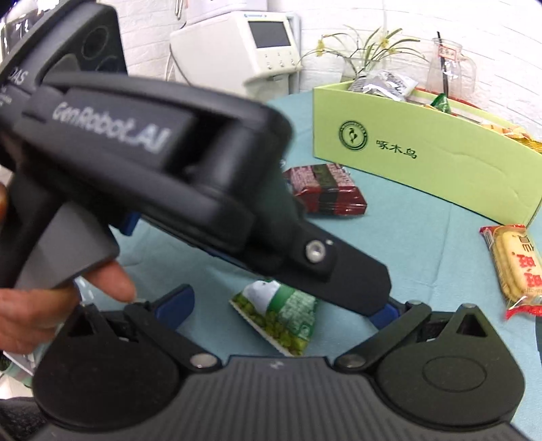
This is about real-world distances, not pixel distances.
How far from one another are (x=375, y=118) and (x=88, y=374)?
282mm

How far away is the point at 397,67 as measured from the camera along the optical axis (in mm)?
556

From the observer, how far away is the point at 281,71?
66.7cm

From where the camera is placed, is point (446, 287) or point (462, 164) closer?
point (446, 287)

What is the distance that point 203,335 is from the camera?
139mm

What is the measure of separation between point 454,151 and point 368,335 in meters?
0.191

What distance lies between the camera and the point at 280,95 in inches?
31.37

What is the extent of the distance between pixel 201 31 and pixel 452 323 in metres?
0.920

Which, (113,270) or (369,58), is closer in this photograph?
(113,270)

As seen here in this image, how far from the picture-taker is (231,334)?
14.0cm

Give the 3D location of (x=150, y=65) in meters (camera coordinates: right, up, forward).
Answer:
(-0.532, 0.661, 0.778)

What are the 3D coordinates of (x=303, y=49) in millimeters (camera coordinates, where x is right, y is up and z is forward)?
(79, 598, 701)

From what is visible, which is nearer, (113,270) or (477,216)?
(113,270)

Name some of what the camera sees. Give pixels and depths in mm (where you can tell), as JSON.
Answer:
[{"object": "white brick-pattern wall", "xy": [491, 20]}, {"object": "small screen", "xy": [259, 43], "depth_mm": 585}]

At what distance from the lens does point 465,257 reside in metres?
0.169

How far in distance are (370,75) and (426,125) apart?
12.6cm

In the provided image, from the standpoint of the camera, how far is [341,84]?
0.967 feet

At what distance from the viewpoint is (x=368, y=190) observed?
0.816ft
